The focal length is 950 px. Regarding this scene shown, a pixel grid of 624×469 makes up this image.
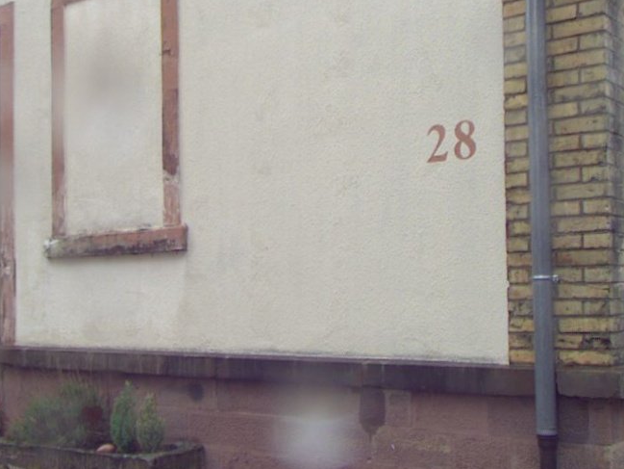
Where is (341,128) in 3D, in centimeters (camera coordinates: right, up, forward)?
(17, 61, 585)

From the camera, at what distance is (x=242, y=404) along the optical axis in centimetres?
615

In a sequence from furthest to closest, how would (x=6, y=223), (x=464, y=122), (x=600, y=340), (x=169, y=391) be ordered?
1. (x=6, y=223)
2. (x=169, y=391)
3. (x=464, y=122)
4. (x=600, y=340)

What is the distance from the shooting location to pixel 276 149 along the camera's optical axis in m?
6.13

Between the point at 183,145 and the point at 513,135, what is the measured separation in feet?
7.81

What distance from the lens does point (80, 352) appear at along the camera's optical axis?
692 cm

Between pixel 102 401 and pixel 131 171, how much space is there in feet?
5.25

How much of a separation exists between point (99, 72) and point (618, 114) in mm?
3788

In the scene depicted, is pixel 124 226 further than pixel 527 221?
Yes

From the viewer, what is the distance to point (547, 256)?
194 inches

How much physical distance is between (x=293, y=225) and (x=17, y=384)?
2912mm

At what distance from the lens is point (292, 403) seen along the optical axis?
593 centimetres

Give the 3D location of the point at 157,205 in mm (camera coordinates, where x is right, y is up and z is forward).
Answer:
(-1103, 195, 6687)

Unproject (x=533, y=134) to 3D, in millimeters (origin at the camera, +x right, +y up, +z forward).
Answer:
(1120, 491, 5107)

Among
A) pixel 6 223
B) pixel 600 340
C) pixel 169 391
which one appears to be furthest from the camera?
pixel 6 223

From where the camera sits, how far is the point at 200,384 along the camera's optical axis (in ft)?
20.9

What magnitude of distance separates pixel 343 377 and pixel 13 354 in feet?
10.1

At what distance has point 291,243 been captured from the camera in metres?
6.04

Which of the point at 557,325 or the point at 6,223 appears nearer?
the point at 557,325

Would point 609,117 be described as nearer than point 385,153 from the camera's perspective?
Yes

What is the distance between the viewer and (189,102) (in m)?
6.54

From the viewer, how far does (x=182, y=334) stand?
21.3 feet

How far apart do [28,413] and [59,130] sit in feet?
7.08
